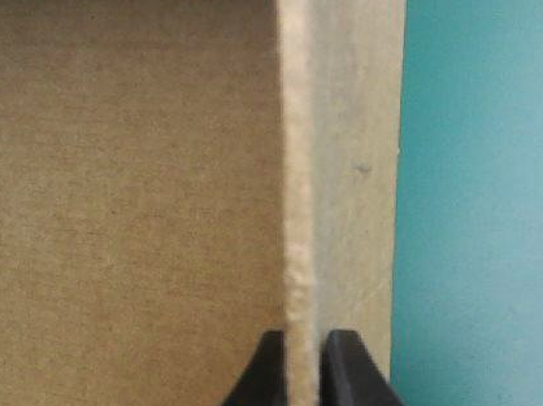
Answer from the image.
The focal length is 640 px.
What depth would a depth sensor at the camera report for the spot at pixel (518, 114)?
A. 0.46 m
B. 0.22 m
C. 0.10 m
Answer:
A
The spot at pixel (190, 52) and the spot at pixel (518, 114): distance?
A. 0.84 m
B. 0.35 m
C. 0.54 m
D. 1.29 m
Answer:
B
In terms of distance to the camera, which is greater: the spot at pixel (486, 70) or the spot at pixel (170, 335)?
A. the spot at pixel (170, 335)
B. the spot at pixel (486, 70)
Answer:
B
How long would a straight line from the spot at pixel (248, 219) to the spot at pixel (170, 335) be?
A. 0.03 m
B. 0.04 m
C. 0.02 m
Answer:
B
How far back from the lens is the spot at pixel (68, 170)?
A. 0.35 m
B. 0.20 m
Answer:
B
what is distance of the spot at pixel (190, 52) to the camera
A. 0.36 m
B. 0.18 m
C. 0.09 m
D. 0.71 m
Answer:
B
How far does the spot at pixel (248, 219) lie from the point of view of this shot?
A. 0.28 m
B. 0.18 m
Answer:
B
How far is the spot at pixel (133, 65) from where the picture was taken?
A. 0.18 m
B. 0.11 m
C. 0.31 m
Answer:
A
